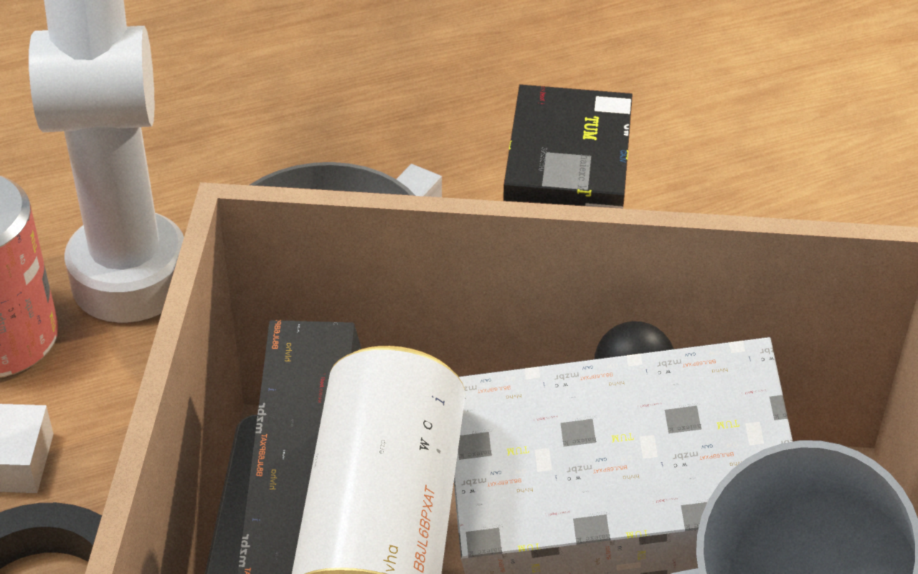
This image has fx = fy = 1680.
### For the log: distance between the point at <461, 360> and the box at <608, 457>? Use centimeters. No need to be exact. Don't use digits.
Nineteen centimetres

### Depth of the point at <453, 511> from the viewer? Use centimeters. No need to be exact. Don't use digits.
Ninety-six centimetres

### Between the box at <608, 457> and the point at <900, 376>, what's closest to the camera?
The box at <608, 457>

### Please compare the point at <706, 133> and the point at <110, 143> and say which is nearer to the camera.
The point at <110, 143>

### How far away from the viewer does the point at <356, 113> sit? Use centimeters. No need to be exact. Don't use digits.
One hundred twenty-two centimetres

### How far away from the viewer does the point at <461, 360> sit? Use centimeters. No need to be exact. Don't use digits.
Ninety-seven centimetres

